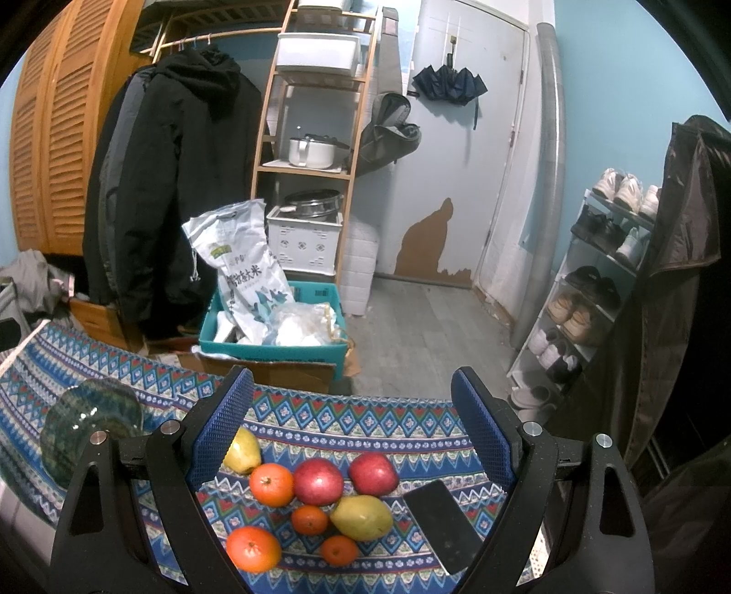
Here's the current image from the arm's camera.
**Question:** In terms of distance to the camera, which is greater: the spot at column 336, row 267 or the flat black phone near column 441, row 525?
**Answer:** spot at column 336, row 267

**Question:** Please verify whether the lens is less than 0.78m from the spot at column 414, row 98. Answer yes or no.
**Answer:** no

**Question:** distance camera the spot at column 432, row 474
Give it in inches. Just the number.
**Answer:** 14.8

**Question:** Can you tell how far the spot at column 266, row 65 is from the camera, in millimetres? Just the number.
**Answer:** 773

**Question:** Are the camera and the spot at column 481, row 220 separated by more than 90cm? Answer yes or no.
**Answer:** yes

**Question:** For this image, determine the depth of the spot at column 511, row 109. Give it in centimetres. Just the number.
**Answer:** 125.6

